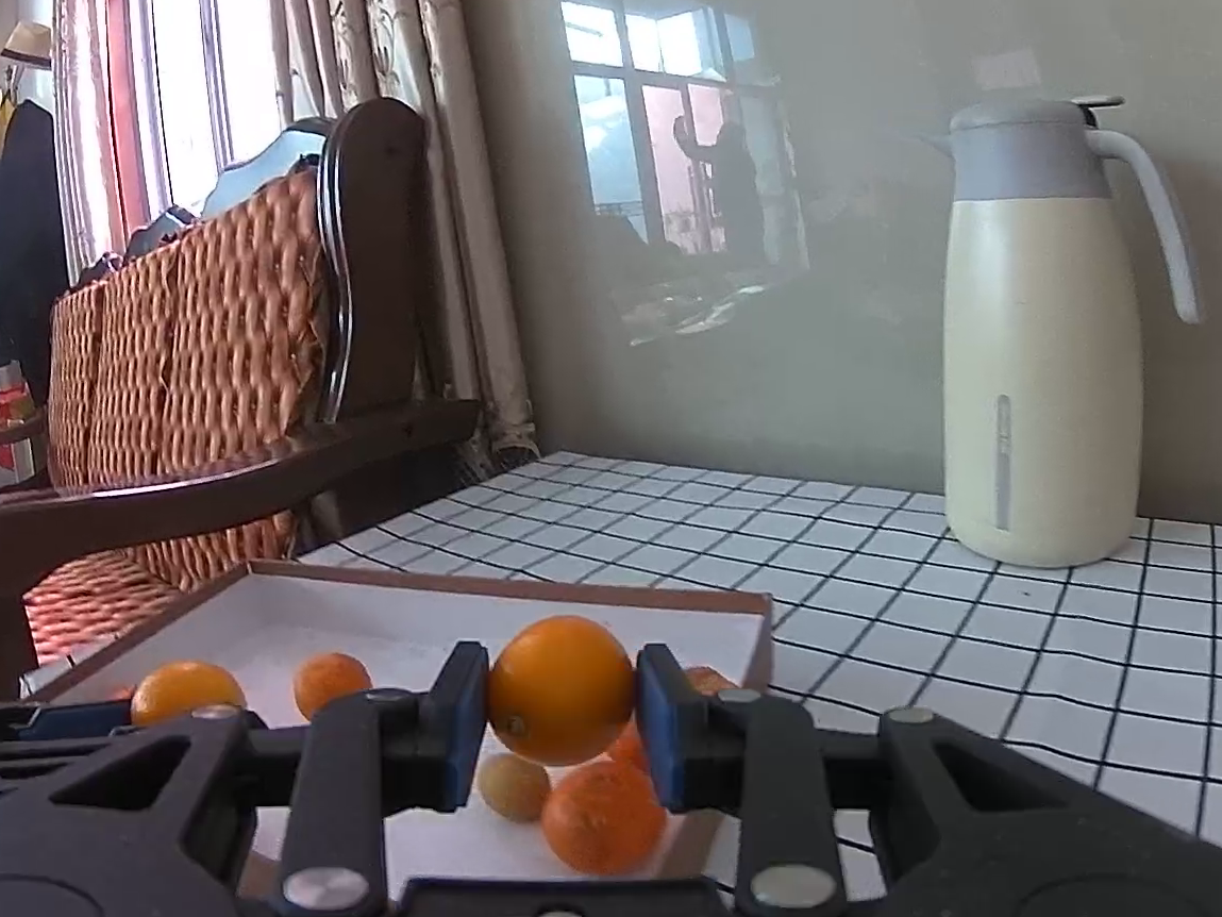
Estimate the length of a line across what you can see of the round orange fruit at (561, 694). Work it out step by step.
Physical span ≈ 2.6 cm
Edges: (561, 615), (561, 765)
Span in pixels = 765 - 615 = 150 px
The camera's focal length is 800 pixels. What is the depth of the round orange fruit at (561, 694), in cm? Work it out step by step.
Distance from the camera = focal length * physical span / span in pixels = 800 * 2.6 / 150 = 13.9 cm
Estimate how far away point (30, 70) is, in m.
1.825
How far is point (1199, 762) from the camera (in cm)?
22.6
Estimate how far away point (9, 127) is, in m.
1.839
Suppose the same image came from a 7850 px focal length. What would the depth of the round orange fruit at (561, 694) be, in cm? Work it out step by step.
Distance from the camera = focal length * physical span / span in pixels = 7850 * 2.6 / 150 = 136.1 cm
